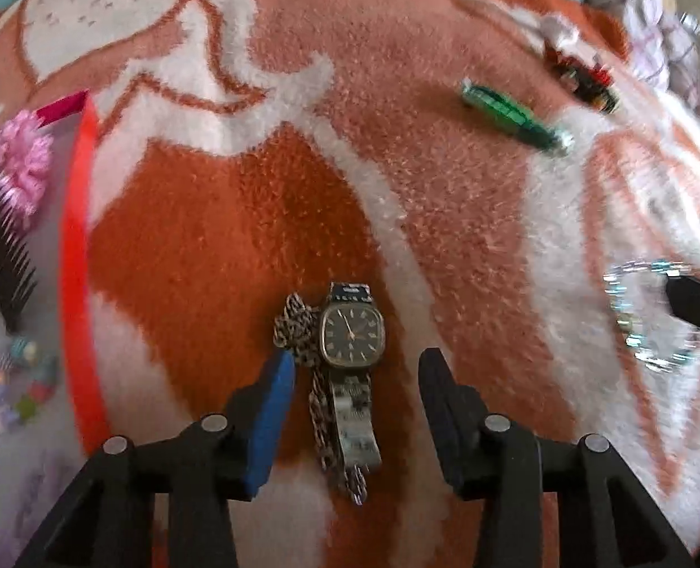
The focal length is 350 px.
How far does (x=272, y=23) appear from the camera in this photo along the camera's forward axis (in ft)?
0.80

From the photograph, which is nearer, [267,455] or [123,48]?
[267,455]

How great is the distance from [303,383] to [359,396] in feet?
0.08

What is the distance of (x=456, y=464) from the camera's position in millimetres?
71

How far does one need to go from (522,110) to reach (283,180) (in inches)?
7.05

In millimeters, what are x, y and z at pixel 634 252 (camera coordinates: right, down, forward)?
(193, -18, 176)

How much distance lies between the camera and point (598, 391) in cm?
12.8

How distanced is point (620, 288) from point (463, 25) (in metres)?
0.29

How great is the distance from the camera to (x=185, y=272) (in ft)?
0.50

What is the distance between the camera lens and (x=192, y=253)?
15.7cm

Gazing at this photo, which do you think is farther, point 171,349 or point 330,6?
point 330,6

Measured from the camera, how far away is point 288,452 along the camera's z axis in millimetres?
130

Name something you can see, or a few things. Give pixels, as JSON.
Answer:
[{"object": "silver chain", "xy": [295, 325]}]

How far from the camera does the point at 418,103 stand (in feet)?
0.71

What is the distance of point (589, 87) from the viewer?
0.784 feet

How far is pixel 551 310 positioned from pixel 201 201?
19.0 centimetres

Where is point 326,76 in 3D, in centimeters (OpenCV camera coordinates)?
(-1.8, -15.6, 22.9)

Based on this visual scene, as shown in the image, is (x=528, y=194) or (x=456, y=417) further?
(x=528, y=194)
